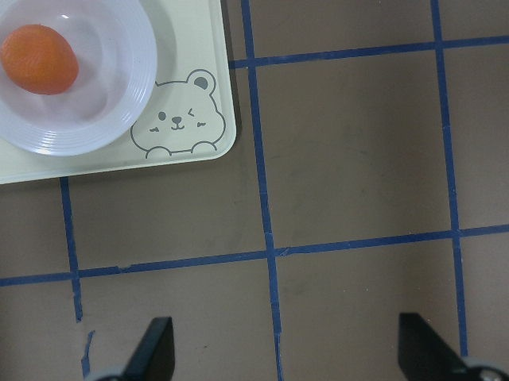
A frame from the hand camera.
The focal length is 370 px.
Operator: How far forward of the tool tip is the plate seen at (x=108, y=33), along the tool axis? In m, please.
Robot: 0.312 meters along the approach axis.
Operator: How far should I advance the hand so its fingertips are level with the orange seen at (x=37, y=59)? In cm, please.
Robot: 24.1 centimeters forward.
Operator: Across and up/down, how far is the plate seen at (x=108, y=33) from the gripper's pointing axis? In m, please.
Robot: To center the plate seen at (x=108, y=33) on the tool axis, the gripper moves 0.192 meters left and 0.215 meters up.
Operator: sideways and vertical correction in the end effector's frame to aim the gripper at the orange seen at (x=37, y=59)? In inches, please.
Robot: Move the gripper 9.4 inches left and 6.6 inches up.
